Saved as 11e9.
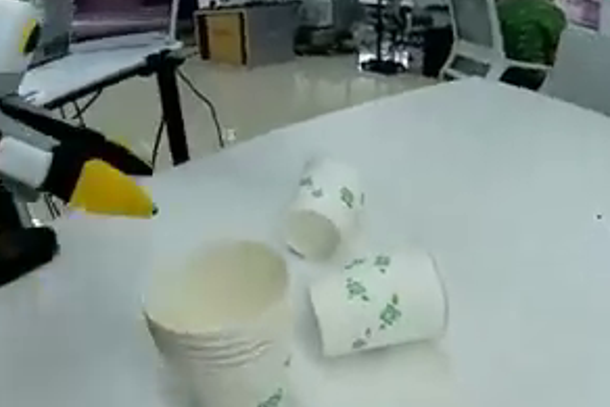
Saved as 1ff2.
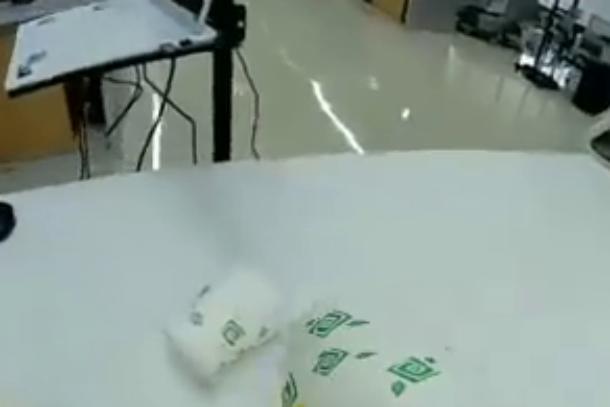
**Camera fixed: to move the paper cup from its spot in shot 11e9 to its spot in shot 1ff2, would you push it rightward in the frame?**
No

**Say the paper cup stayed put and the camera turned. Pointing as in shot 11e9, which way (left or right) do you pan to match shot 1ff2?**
Right

